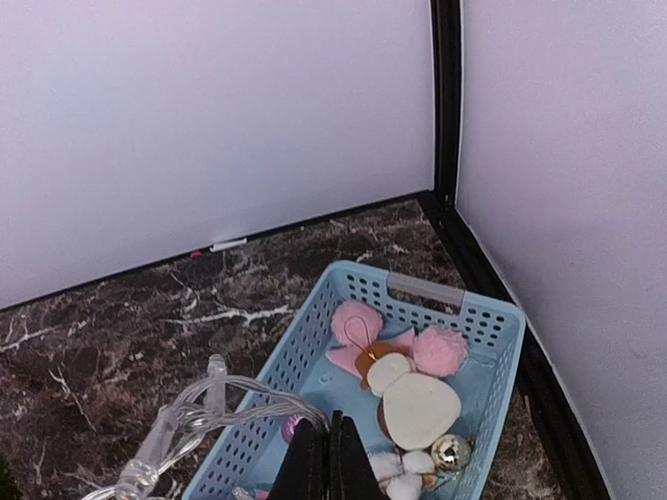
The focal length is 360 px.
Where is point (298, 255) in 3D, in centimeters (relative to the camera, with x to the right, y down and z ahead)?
(-3.7, 0.7, 51.7)

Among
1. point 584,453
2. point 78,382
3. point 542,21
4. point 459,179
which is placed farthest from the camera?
point 459,179

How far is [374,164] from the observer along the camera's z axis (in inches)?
21.56

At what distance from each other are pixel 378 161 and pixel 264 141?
0.599ft

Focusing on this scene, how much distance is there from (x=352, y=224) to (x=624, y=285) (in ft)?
1.265

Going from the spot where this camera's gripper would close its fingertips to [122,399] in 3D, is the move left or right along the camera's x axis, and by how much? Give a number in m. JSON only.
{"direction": "left", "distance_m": 0.267}

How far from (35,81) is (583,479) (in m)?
0.814

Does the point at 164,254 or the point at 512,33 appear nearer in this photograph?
the point at 512,33

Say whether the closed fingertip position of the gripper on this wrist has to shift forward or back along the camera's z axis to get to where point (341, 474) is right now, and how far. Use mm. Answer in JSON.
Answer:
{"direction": "back", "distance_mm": 29}

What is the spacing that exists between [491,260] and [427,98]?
0.862 ft

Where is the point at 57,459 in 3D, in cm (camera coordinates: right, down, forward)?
(-36.1, 28.4, 33.3)

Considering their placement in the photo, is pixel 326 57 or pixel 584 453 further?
pixel 326 57

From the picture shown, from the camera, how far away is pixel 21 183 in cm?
42.6

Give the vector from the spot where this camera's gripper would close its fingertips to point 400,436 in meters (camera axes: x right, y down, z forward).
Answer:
(0.072, 0.124, 0.208)

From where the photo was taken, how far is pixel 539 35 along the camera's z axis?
25.3 cm

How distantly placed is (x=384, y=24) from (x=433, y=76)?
0.359 ft

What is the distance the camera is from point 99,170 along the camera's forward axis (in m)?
0.454

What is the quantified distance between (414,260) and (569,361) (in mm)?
244

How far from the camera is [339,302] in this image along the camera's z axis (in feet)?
1.345

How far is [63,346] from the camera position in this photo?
0.469m

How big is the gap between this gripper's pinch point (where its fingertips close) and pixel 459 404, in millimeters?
264

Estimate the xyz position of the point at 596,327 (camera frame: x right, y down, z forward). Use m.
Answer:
(0.274, 0.077, 0.281)

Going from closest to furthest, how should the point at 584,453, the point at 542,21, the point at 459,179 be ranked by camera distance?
the point at 542,21 → the point at 584,453 → the point at 459,179

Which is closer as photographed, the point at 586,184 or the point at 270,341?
the point at 586,184

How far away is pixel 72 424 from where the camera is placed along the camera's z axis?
0.370m

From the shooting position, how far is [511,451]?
0.281m

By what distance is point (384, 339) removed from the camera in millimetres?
393
